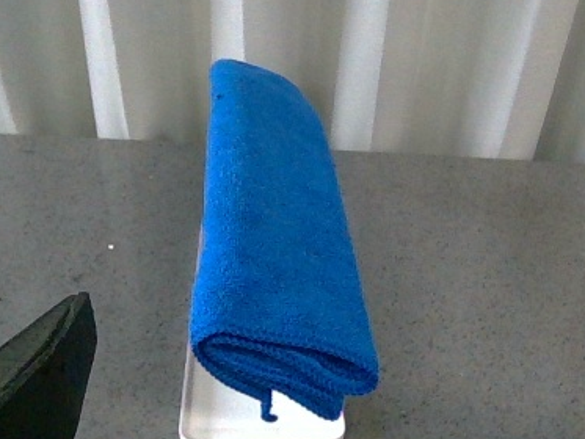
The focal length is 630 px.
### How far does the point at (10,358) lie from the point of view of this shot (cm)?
8.1 centimeters.

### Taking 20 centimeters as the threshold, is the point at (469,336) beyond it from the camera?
Yes.

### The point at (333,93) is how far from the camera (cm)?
72.4 centimeters.

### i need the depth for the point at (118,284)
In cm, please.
52.0 centimeters.

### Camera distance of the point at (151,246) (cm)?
56.5 centimeters.

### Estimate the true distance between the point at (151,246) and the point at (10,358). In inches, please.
19.4 inches.

